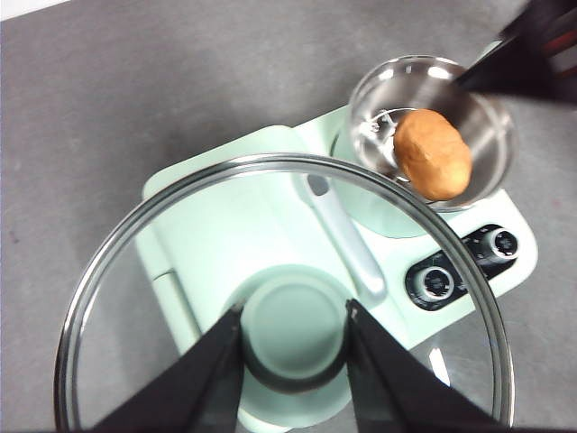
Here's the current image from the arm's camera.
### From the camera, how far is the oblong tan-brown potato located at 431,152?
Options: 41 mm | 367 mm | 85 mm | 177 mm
367 mm

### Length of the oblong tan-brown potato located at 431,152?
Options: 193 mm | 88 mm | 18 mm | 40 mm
88 mm

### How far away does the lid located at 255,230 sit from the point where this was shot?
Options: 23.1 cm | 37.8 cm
37.8 cm

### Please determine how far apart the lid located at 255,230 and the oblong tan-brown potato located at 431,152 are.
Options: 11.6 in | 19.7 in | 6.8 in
6.8 in

